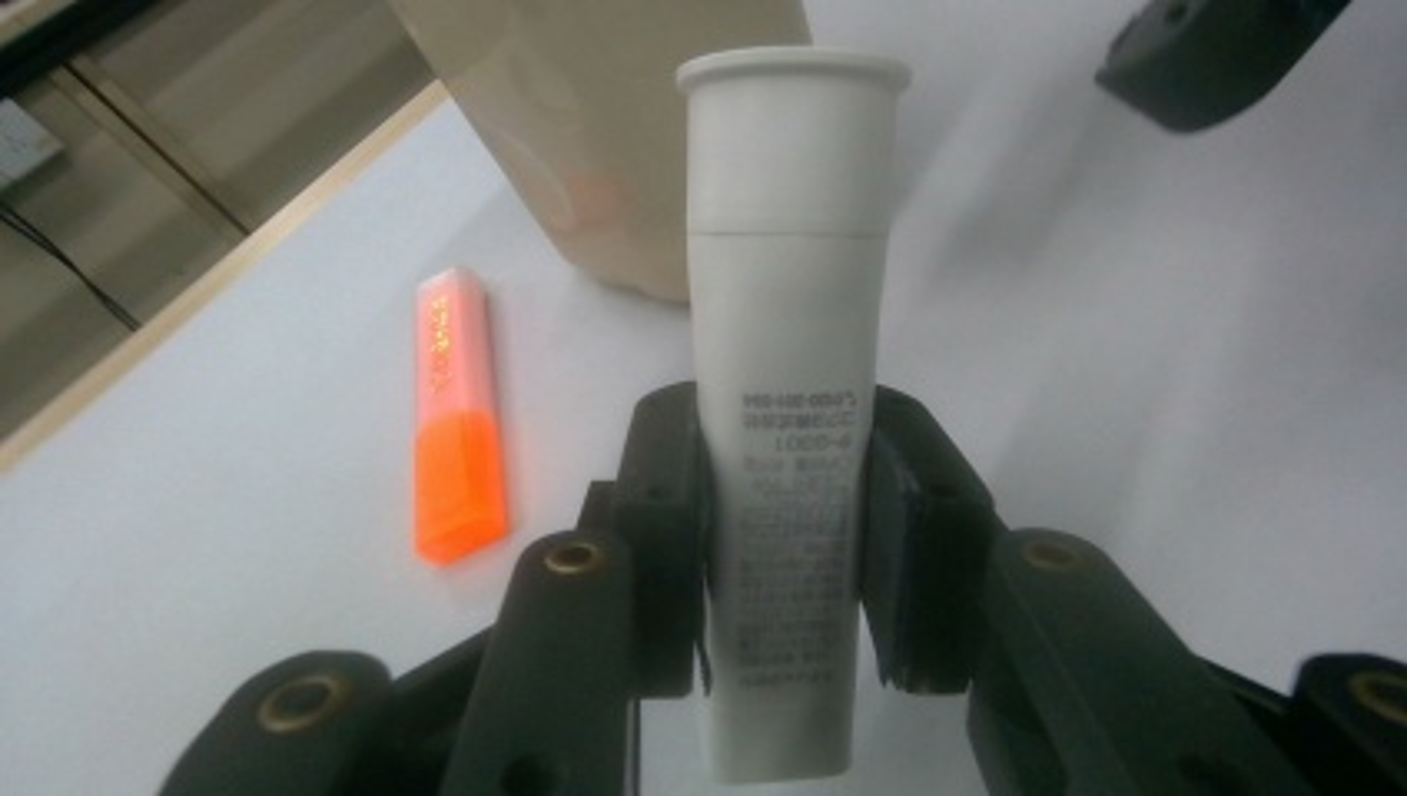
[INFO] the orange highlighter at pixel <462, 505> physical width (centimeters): 2.3
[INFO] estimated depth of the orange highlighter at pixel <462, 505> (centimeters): 19.1
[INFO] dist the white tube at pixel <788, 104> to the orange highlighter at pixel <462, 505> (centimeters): 14.8
